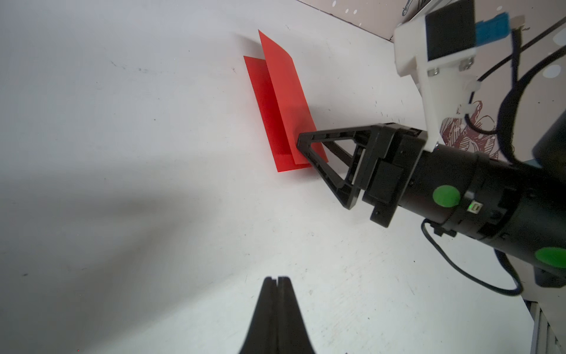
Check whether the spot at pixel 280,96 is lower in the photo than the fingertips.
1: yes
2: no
2

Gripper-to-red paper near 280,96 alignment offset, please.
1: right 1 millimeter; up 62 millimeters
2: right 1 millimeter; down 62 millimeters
1

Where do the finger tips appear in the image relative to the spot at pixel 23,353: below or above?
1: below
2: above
2

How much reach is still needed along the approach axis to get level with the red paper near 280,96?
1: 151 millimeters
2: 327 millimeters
1

